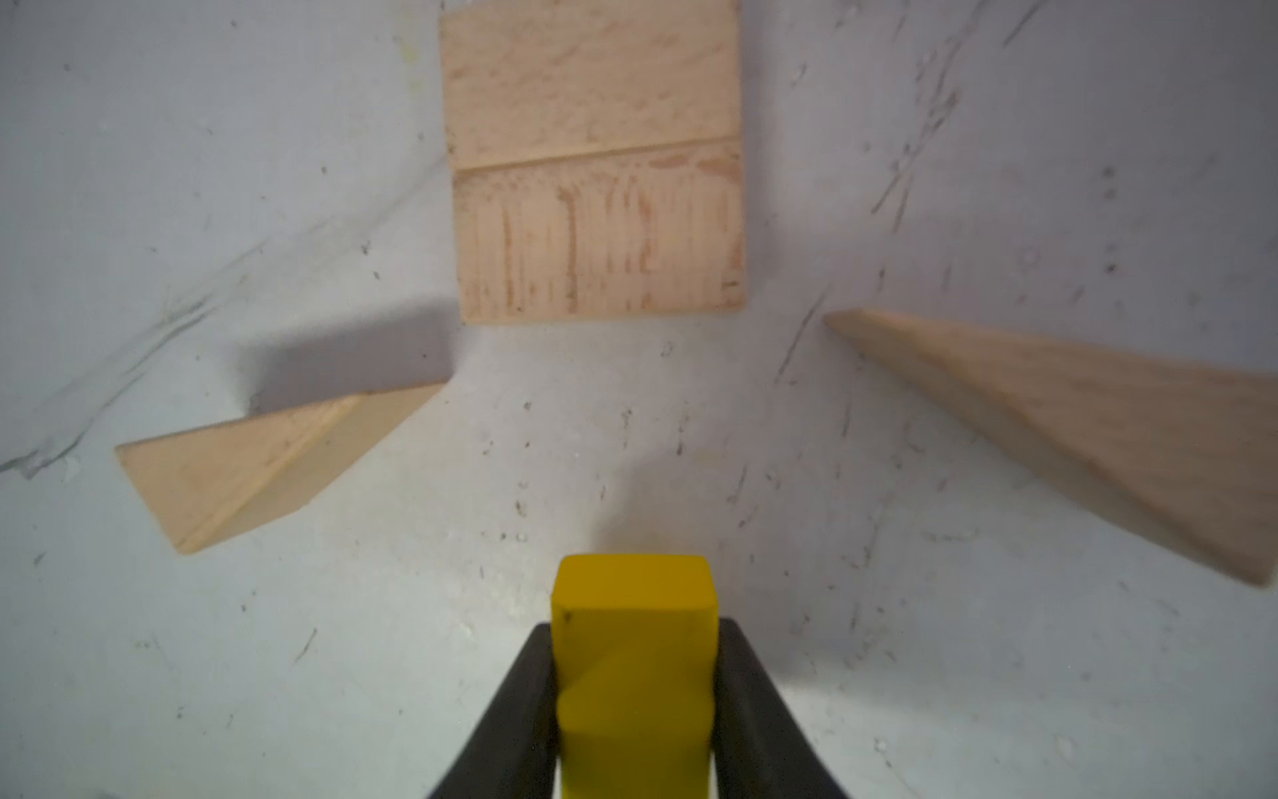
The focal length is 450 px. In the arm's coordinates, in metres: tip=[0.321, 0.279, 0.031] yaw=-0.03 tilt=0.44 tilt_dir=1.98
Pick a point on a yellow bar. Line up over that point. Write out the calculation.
Yellow bar: at (632, 594)
Where the gripper would land: (634, 648)
Offset right in the picture: about 0.001 m
Offset up in the picture: about 0.017 m
Picture right, in the arm's axes = (cos(yaw), sin(yaw)) = (cos(-0.03), sin(-0.03)) = (1.000, -0.030)
Picture up, in the arm's axes = (-sin(yaw), cos(yaw)) = (0.030, 1.000)
Move = offset right * picture right + offset up * picture up = 0.001 * (1.000, -0.030) + 0.017 * (0.030, 1.000) = (0.002, 0.017) m
Target = tip + move = (0.321, 0.279) + (0.002, 0.017) = (0.323, 0.296) m
Distance to move = sqrt(0.002^2 + 0.017^2) = 0.017 m
Already lined up (within 0.02 m)? 0.017 < 0.02, so yes
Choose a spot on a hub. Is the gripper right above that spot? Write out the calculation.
Hub: at (598, 166)
Where the gripper would land: (634, 648)
Offset right in the picture: about -0.009 m
Offset up in the picture: about 0.093 m
Picture right, in the arm's axes = (cos(yaw), sin(yaw)) = (cos(-0.03), sin(-0.03)) = (1.000, -0.030)
Picture up, in the arm's axes = (-sin(yaw), cos(yaw)) = (0.030, 1.000)
Move = offset right * picture right + offset up * picture up = -0.009 * (1.000, -0.030) + 0.093 * (0.030, 1.000) = (-0.006, 0.093) m
Target = tip + move = (0.321, 0.279) + (-0.006, 0.093) = (0.315, 0.372) m
Distance to move = sqrt((-0.006)^2 + 0.093^2) = 0.093 m
Lined up (within 0.02 m)? 0.093 >= 0.02, so no
